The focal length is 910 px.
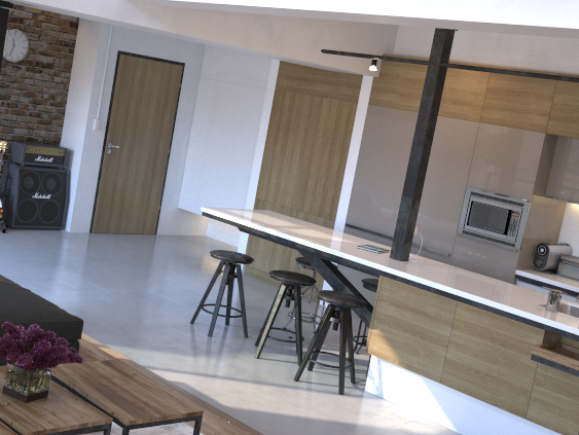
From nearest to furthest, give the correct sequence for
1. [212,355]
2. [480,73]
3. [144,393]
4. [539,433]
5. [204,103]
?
[144,393] → [539,433] → [212,355] → [480,73] → [204,103]

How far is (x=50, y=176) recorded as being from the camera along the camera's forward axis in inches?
396

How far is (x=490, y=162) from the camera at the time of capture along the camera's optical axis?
7808mm

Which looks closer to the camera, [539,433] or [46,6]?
[539,433]

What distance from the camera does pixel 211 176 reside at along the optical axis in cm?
1093

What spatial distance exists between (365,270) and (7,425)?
3892 mm

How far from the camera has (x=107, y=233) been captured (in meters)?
10.6

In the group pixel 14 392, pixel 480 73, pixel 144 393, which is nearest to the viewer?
pixel 14 392

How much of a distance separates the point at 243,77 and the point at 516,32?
246 inches

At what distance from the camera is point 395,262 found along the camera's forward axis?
21.5ft

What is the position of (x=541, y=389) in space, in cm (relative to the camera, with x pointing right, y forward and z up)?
(147, 555, -101)

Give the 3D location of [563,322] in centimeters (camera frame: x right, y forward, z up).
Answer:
(158, 551, -61)

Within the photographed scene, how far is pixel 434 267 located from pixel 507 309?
1.02 m

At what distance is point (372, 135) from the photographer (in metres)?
8.63

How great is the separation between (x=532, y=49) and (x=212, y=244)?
16.0 ft

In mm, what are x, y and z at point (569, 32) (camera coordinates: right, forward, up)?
(1264, 4277, 843)

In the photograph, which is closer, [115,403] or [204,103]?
[115,403]

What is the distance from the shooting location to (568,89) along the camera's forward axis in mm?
7369

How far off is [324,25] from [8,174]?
13.3ft

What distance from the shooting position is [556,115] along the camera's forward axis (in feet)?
24.4

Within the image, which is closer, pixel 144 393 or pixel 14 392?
pixel 14 392

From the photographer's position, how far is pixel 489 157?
7819 mm

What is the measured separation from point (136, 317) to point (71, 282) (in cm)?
103
